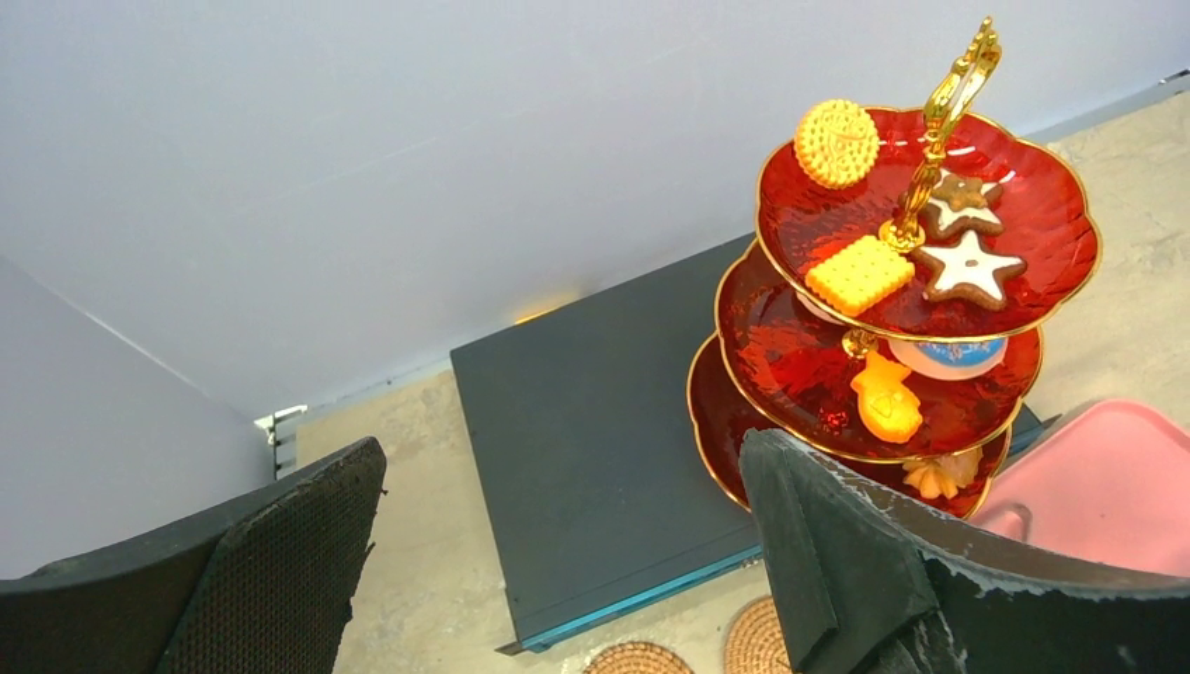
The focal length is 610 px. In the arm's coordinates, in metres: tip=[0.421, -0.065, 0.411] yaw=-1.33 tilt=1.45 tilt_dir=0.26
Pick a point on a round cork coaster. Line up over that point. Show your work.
Round cork coaster: pixel (766, 645)
Going straight down, the gripper lands at: (682, 664)
Gap right in the picture ~ 0.065 m
Gap up in the picture ~ 0.011 m
Picture right, in the arm's axes = (cos(yaw), sin(yaw)) = (cos(-1.33), sin(-1.33)) = (0.238, -0.971)
Picture up, in the arm's axes = (-sin(yaw), cos(yaw)) = (0.971, 0.238)
Move = gap right * picture right + gap up * picture up = 0.065 * (0.238, -0.971) + 0.011 * (0.971, 0.238) = (0.026, -0.060) m
New position = tip + move = (0.421, -0.065) + (0.026, -0.060) = (0.447, -0.125) m
Length of the move = sqrt(0.026**2 + (-0.060)**2) = 0.065 m
Lined up before moving (within 0.02 m)? 0.065 >= 0.02, so no
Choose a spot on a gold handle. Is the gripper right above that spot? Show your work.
Gold handle: pixel (947, 104)
Going straight down, the gripper lands at: (682, 664)
Gap right in the picture ~ 0.141 m
Gap up in the picture ~ 0.146 m
Picture right, in the arm's axes = (cos(yaw), sin(yaw)) = (cos(-1.33), sin(-1.33)) = (0.238, -0.971)
Picture up, in the arm's axes = (-sin(yaw), cos(yaw)) = (0.971, 0.238)
Move = gap right * picture right + gap up * picture up = 0.141 * (0.238, -0.971) + 0.146 * (0.971, 0.238) = (0.175, -0.102) m
New position = tip + move = (0.421, -0.065) + (0.175, -0.102) = (0.596, -0.167) m
Length of the move = sqrt(0.175**2 + (-0.102)**2) = 0.203 m
Lined up (within 0.02 m)? 0.203 >= 0.02, so no
